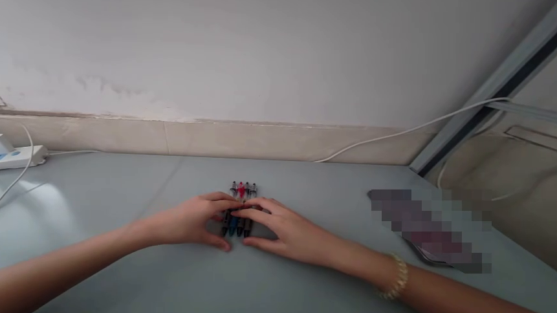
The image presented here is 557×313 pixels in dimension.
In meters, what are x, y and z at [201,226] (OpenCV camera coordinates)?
(-0.101, 0.121, 0.259)

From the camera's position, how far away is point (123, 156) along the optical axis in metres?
0.474

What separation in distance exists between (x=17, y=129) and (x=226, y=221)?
56.8cm

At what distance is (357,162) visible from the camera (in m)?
0.603

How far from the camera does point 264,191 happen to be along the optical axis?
55.2 centimetres

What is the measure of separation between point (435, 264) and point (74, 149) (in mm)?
789

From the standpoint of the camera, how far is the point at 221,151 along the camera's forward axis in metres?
0.498

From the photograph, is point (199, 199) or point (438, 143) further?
point (438, 143)

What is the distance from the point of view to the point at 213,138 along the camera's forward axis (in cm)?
46.6

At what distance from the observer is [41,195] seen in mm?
475

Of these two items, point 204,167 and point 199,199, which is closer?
point 199,199

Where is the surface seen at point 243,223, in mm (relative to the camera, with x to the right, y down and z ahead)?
(-58, 141, 334)

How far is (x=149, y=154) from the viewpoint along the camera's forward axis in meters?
0.479

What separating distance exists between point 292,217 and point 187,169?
359mm

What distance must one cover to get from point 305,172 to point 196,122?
12.78 inches

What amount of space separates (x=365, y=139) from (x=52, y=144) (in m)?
0.812

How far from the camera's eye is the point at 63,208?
20.83 inches

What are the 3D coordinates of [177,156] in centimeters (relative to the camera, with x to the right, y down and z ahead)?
(-27.0, 0.3, 50.1)

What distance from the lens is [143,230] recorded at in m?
0.209

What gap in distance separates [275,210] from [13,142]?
61.8 centimetres
